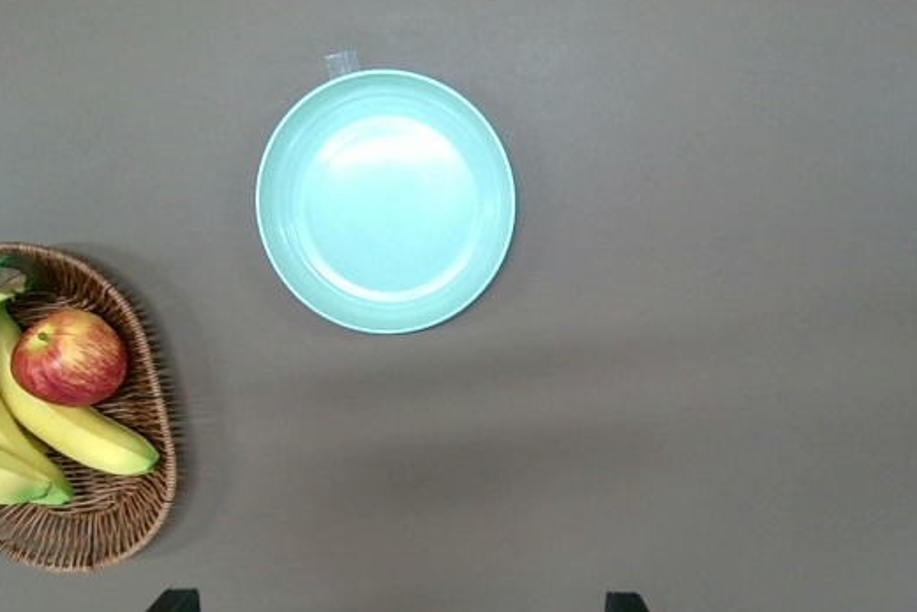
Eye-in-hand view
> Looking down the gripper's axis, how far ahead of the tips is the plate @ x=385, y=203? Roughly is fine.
Around 15 in forward.
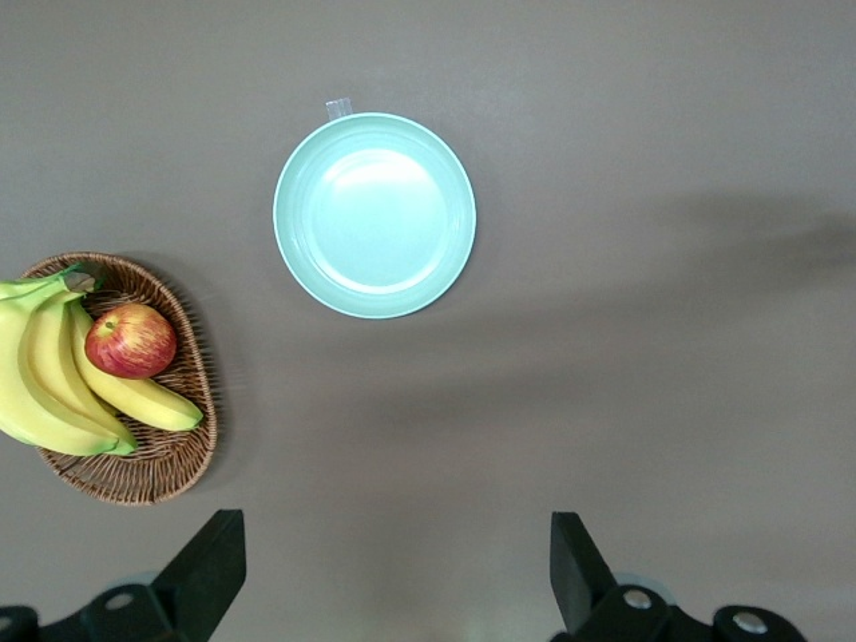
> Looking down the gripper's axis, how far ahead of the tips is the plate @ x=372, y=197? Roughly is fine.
Around 14 in forward.
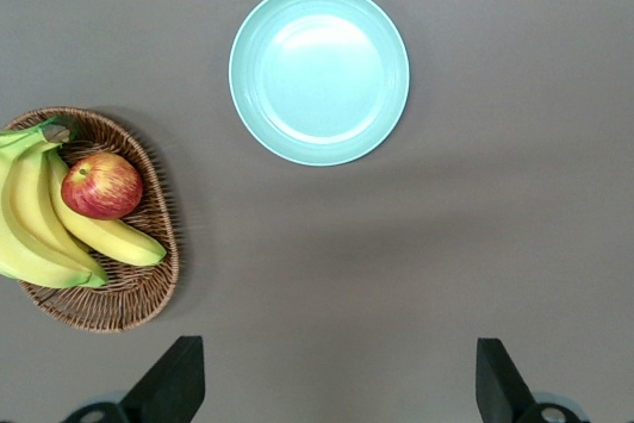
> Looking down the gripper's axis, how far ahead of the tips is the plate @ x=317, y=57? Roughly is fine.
Around 14 in forward.
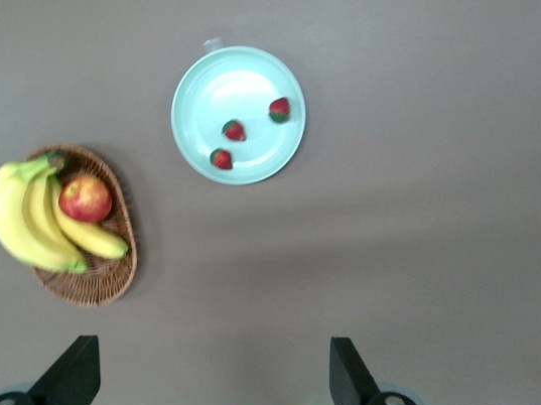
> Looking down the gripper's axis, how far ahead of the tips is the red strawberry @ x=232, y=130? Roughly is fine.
Around 17 in forward.
